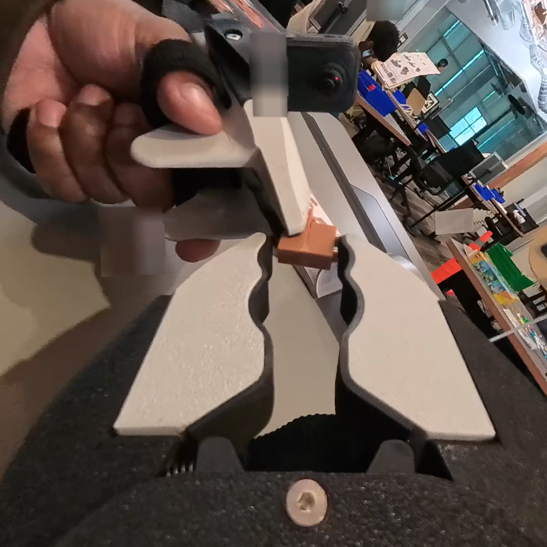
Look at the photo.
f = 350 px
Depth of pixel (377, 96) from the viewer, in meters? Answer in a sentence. Relative to the camera, pixel (377, 96) sits at a depth of 2.177 m.
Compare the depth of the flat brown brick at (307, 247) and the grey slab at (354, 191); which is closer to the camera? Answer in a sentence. Between the flat brown brick at (307, 247) and the grey slab at (354, 191), the one that comes first in depth is the flat brown brick.
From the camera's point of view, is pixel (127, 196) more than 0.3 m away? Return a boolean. False
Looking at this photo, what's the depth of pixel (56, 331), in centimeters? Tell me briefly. The camera is separated from pixel (56, 331) by 17.4 cm.
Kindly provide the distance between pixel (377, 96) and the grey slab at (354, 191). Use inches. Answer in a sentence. The grey slab at (354, 191) lies at a distance from pixel (377, 96) of about 77.4 in.
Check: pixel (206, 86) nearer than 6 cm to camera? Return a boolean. False
